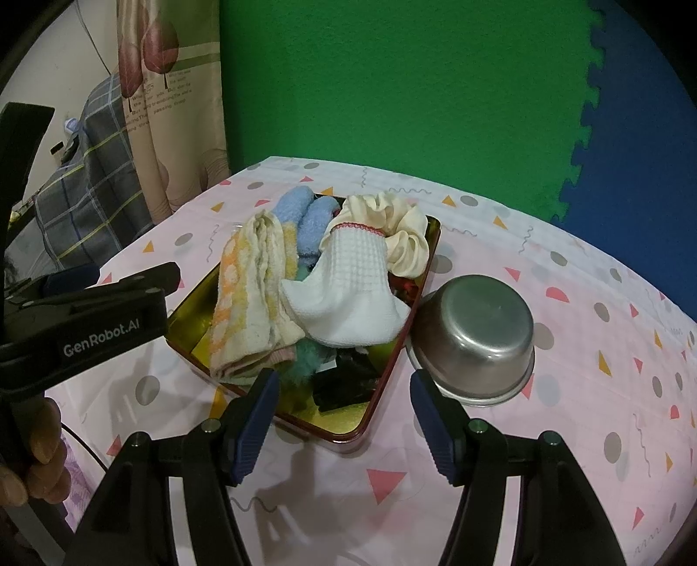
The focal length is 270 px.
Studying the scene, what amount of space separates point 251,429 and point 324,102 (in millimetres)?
558

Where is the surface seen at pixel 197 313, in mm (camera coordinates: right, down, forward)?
(-132, 11, 214)

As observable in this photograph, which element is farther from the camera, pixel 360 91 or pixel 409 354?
pixel 360 91

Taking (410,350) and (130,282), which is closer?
(130,282)

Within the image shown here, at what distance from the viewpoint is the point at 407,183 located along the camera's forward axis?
420 millimetres

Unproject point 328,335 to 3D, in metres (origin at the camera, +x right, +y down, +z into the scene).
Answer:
(-0.010, 0.021, 0.162)

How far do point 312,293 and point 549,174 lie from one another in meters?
0.430

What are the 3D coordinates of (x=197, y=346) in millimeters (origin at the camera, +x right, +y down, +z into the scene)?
(-137, 43, 221)

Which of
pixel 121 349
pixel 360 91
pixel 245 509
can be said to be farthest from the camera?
pixel 360 91

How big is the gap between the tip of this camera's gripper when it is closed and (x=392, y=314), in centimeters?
5.8

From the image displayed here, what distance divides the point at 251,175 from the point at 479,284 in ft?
1.568

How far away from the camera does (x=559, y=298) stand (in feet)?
0.802

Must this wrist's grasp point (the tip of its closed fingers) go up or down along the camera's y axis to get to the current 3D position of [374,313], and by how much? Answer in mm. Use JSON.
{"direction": "up", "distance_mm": 28}

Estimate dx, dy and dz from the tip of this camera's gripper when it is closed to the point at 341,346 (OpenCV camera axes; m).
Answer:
(-0.003, -0.008, 0.036)

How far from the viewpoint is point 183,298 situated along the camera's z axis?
0.857ft

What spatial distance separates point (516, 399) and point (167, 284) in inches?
10.49

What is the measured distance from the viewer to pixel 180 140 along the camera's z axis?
0.396 m

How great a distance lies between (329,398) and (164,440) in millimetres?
123

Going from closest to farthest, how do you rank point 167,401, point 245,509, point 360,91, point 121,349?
point 121,349
point 245,509
point 167,401
point 360,91

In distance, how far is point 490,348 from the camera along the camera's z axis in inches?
6.71

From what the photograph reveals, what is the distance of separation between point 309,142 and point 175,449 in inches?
23.23

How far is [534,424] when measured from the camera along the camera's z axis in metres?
0.161

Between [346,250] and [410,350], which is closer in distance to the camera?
[346,250]

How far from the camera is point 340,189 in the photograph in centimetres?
41.3

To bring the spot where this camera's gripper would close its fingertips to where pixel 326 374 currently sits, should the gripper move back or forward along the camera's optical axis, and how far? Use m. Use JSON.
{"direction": "forward", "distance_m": 0.049}

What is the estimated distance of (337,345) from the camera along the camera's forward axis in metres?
0.164

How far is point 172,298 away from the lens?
261 mm
